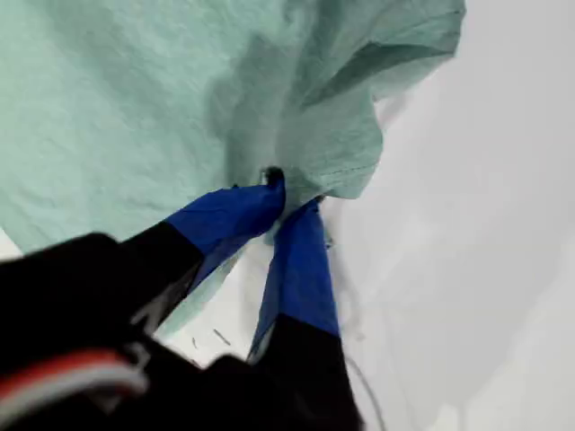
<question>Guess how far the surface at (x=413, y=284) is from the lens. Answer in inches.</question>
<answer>About 10.9 in</answer>
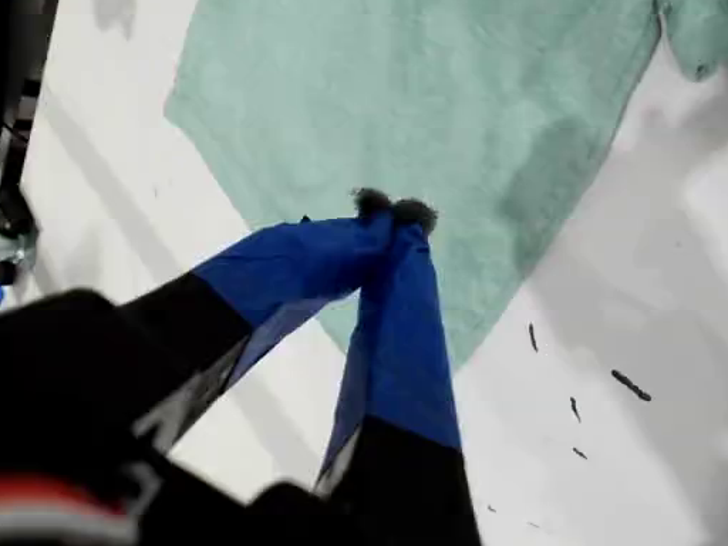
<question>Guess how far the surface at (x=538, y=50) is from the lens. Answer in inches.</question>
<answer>About 11.0 in</answer>
